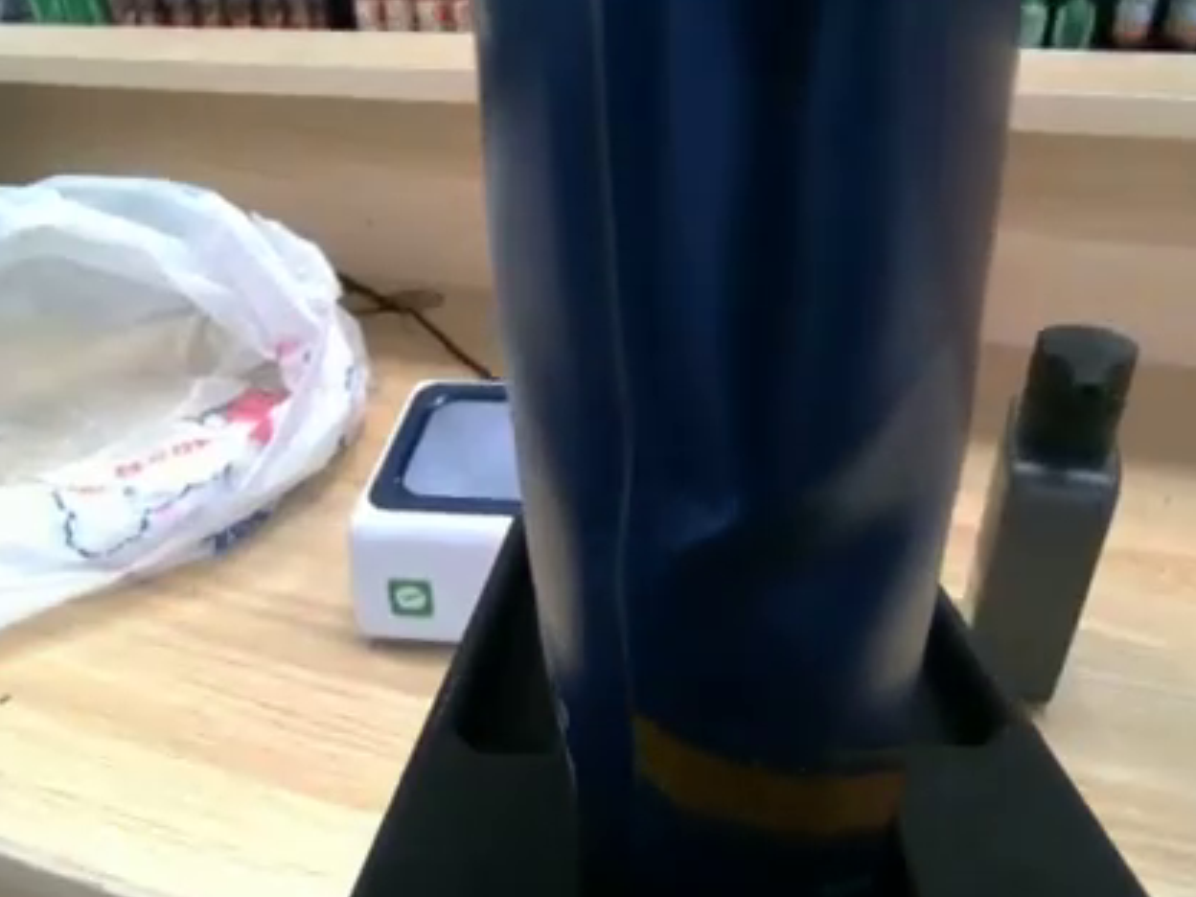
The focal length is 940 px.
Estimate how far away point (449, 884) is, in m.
0.068
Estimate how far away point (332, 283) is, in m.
0.552
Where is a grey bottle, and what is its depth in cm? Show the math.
Pixel: (1053, 490)
Endpoints: (990, 496), (1107, 525)
Apparent size = sqrt((1107 - 990)^2 + (525 - 496)^2) = 121 px
Real size: about 3.7 cm
Distance = focal length * real size / apparent size = 940 * 3.7 / 121 = 28.7 cm
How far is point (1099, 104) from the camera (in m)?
0.448
